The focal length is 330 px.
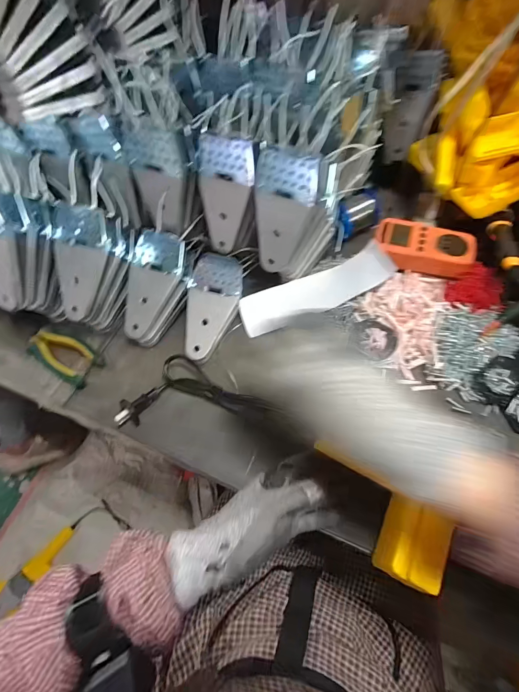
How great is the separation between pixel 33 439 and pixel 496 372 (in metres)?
1.222

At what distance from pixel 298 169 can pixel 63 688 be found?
48.9 centimetres

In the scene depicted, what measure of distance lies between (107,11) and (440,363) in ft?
1.913

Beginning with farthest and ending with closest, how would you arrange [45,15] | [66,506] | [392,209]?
1. [66,506]
2. [392,209]
3. [45,15]

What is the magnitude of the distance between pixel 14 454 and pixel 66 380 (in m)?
0.849

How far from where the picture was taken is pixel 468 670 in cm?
86.1

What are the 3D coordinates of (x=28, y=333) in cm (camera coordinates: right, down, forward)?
(-32.4, -1.7, 46.8)

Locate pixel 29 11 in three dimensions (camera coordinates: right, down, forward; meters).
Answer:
(-0.214, -0.312, 0.310)

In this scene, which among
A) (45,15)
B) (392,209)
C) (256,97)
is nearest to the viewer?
(45,15)

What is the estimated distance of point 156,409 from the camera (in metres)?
0.406

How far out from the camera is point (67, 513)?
1061 mm

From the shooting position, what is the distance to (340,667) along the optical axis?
14.63 inches

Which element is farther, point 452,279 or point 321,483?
point 452,279

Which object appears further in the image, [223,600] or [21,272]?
[223,600]

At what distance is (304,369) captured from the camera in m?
0.241

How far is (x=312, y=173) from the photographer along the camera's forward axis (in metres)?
0.344

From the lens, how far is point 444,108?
43.7 cm

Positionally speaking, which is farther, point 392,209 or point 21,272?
point 392,209

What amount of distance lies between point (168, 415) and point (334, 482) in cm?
20.5

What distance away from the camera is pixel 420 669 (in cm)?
42.1

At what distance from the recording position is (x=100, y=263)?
40.8cm

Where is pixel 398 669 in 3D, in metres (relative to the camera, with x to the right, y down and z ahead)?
(0.176, 0.409, 0.420)

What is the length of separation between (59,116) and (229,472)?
44.4cm
